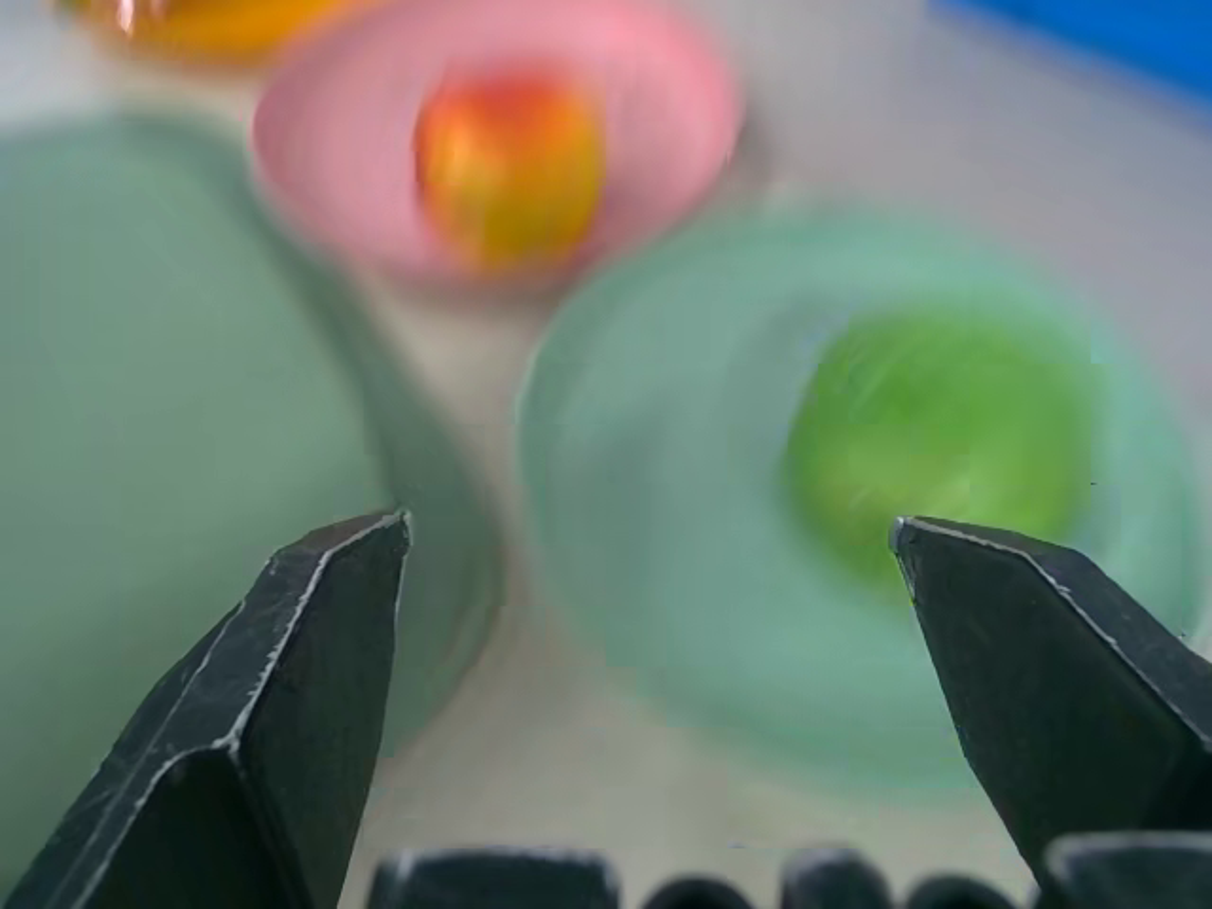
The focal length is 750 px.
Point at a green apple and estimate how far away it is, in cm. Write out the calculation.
Location: (936, 445)
Edge pixels: (786, 453), (1087, 453)
Apparent size = 1087 - 786 = 301 px
Actual size: about 9.1 cm
Depth = focal length * actual size / apparent size = 750 * 9.1 / 301 = 22.7 cm
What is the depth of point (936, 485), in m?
0.222
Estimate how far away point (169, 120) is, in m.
0.315
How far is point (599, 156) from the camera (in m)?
0.250
